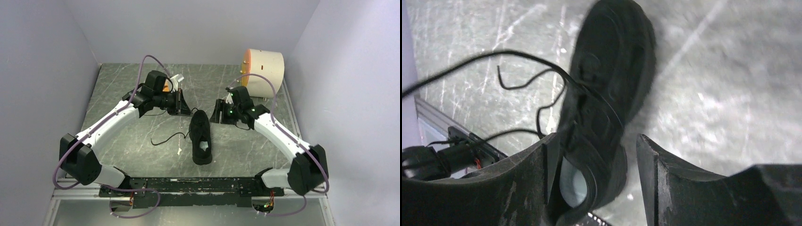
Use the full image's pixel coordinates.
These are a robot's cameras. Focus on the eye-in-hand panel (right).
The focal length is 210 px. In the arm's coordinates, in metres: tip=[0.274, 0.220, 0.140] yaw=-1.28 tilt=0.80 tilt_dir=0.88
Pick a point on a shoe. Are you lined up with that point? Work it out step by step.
Shoe: pixel (609, 70)
Where the gripper would land if it went straight down: (653, 105)
Error right in the picture ≈ -0.026 m
Error up in the picture ≈ 0.045 m
Picture right, in the arm's axes = (cos(yaw), sin(yaw)) = (cos(-1.28), sin(-1.28)) = (0.287, -0.958)
Picture up, in the arm's axes = (-sin(yaw), cos(yaw)) = (0.958, 0.287)
Move = error right × picture right + error up × picture up = -0.026 × (0.287, -0.958) + 0.045 × (0.958, 0.287) = (0.036, 0.038) m
Target = tip + move = (0.274, 0.220) + (0.036, 0.038) = (0.310, 0.258) m
Length of the move = √(0.036² + 0.038²) = 0.052 m
Lined up (within 0.02 m)? 0.052 ≥ 0.02, so no
